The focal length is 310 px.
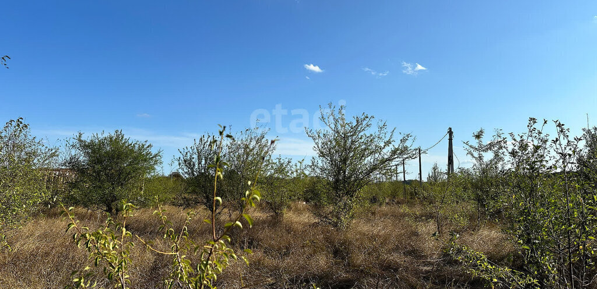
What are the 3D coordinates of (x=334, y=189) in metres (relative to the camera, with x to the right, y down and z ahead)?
(1.04, 1.30, 9.03)

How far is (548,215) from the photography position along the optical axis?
131 inches

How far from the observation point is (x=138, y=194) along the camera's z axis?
34.4 feet

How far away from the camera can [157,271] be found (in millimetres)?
5363

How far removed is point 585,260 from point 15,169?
894 cm

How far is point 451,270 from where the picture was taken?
579cm

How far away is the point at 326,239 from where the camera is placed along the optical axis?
785cm

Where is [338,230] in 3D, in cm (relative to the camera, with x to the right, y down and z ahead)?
(108, 233, 841)

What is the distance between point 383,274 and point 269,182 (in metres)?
6.14

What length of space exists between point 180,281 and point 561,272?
16.1 ft

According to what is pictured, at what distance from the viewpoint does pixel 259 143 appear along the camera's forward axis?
999cm

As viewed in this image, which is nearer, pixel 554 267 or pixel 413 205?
pixel 554 267

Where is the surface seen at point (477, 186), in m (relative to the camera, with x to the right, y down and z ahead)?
(6.29, 1.48, 10.90)

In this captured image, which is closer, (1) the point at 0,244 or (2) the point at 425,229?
(1) the point at 0,244

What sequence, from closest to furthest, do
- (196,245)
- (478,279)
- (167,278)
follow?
(196,245)
(167,278)
(478,279)

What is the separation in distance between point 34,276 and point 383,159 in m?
8.01

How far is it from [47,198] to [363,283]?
6289 mm

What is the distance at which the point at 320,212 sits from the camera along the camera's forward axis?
9.93 metres

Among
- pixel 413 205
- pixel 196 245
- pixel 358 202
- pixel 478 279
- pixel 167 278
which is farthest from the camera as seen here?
pixel 413 205

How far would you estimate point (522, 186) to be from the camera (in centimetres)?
390

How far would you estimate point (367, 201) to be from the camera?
9227mm

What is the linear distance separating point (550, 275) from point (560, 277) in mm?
412

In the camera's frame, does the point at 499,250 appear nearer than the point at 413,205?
Yes
